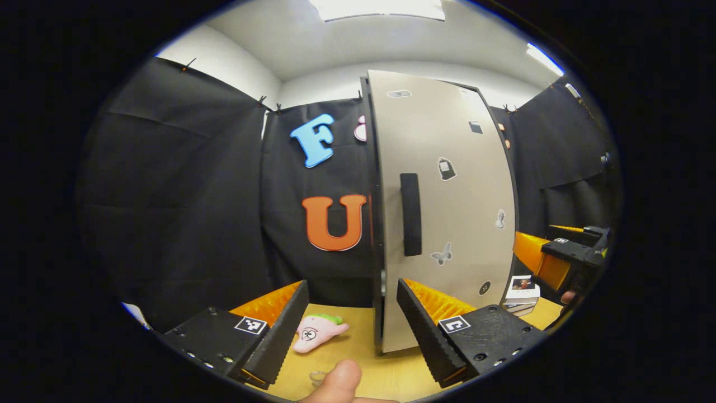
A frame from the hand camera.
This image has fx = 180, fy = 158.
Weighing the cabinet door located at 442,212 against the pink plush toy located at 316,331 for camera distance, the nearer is the cabinet door.
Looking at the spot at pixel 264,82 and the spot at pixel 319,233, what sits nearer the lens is the spot at pixel 319,233.
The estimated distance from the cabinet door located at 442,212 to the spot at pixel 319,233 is 65 centimetres.
